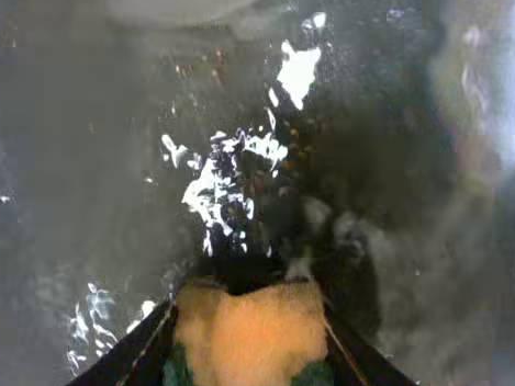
How much do the fingers need to go left or right to get in line with the glossy black tray located at column 59, row 159?
A) left: 53 mm
B) right: 53 mm
Answer:
A
What's the vertical misalignment between the gripper heading and the glossy black tray located at column 59, row 159, seen in the wrist cam?
A) down: 37 mm
B) up: 37 mm
Answer:
B
Sideways move to line up with the yellow-and-green sponge located at column 246, row 330, please. No need to be exact.
Answer:
right: 1 mm
